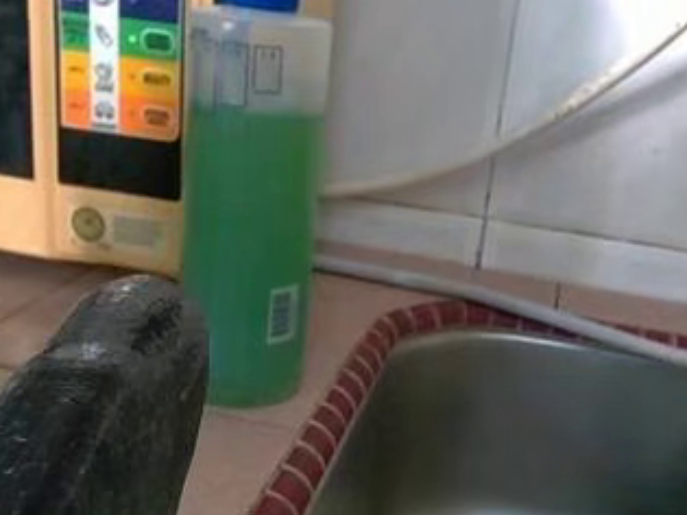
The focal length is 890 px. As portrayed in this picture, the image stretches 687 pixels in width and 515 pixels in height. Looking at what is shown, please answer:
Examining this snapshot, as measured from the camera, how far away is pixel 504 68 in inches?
22.58

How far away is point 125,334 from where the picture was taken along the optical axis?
0.280ft

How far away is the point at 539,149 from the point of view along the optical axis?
0.583 meters

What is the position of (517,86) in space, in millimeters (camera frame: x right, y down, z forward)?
(116, -114, 574)

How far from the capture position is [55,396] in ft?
0.241

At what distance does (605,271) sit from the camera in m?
0.593

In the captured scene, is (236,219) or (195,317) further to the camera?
(236,219)

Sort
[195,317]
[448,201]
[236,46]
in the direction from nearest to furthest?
[195,317] < [236,46] < [448,201]

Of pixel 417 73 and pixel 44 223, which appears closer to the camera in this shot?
pixel 44 223

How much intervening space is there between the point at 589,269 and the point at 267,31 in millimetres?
330

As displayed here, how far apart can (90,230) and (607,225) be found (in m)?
0.331

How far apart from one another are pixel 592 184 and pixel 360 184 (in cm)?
15.8

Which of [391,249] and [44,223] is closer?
[44,223]

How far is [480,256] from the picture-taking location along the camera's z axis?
0.612 m

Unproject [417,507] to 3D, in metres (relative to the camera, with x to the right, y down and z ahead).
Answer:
(0.045, 0.152, 0.532)

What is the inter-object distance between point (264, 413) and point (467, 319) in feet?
0.608

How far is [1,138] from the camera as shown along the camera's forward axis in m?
0.477

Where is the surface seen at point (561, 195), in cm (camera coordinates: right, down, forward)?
(14.8, -4.3, 58.7)

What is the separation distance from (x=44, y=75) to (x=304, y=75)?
170 millimetres

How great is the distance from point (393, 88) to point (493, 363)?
0.198 metres

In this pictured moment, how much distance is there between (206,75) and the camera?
0.355 m

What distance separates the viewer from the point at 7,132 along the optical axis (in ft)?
1.557

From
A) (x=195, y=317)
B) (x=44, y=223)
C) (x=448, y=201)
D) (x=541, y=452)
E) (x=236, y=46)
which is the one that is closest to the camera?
(x=195, y=317)
